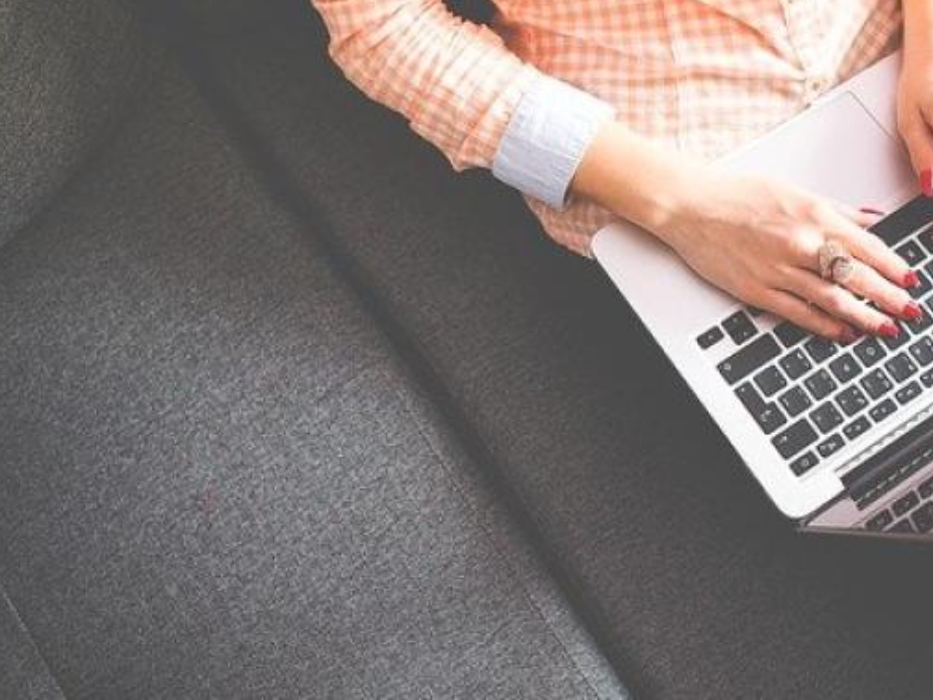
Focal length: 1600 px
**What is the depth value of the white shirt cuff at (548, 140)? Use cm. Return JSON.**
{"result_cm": 104.3}

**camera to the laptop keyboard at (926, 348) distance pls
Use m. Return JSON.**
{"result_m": 1.001}

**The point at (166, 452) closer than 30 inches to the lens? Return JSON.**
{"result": false}

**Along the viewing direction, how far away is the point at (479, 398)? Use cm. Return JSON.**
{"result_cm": 113.8}

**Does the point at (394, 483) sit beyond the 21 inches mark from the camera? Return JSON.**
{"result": true}

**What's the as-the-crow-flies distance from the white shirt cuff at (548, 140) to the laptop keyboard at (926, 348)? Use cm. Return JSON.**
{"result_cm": 27.6}

